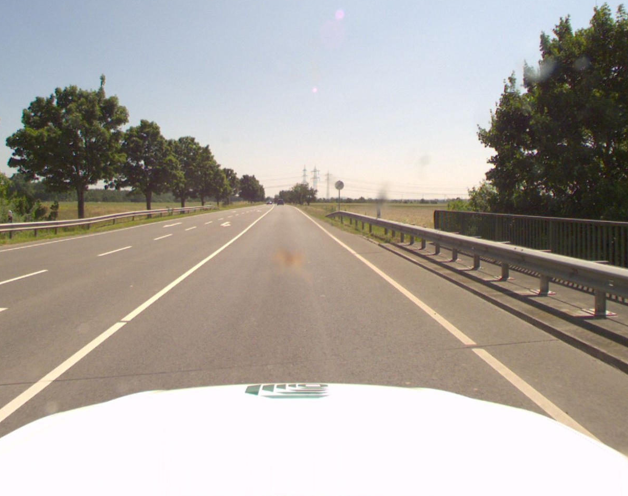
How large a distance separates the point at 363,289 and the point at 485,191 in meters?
15.8

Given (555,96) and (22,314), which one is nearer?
(22,314)

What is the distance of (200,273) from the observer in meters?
10.3

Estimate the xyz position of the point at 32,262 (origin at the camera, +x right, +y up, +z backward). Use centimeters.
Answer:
(-710, -36, -1240)

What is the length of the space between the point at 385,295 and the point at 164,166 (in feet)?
133

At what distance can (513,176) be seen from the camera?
2074 cm

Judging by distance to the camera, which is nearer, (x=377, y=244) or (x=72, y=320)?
(x=72, y=320)

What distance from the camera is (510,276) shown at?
29.6 feet

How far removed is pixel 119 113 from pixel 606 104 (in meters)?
26.7

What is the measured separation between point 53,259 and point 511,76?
17482mm

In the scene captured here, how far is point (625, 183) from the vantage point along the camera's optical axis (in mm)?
15950

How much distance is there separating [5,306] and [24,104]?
26.9m

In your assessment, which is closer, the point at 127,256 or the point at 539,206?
the point at 127,256

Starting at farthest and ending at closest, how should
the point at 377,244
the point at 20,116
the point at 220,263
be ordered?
the point at 20,116
the point at 377,244
the point at 220,263

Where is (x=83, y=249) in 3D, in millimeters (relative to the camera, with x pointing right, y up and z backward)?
(-7497, -34, -16030)

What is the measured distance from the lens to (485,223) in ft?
40.2

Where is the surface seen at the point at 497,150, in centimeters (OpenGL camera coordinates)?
(719, 386, -2038)

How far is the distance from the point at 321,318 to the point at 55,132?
27964mm

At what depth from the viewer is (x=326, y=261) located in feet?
39.2

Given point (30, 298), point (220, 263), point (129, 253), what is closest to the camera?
point (30, 298)

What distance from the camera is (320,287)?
861 centimetres

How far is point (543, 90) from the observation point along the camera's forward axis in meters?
18.0

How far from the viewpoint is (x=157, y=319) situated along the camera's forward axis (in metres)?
6.33
